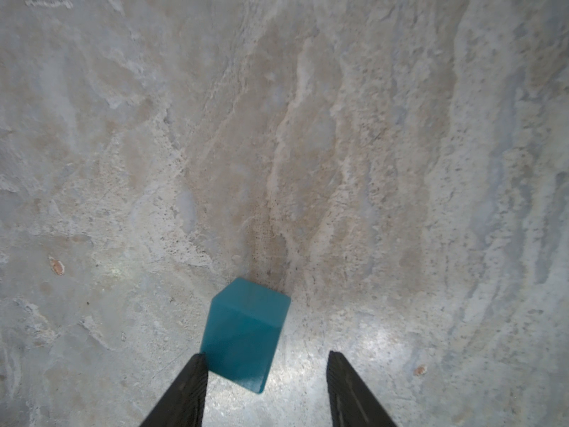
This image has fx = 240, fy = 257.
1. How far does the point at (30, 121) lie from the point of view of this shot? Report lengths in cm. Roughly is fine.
12 centimeters.
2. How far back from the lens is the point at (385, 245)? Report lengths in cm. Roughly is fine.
12 centimeters.
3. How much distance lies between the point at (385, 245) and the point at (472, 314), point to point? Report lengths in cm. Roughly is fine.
5 centimeters.
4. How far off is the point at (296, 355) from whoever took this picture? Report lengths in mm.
121 millimeters.
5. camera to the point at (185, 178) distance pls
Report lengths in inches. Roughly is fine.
5 inches.
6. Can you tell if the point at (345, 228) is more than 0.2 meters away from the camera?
No.
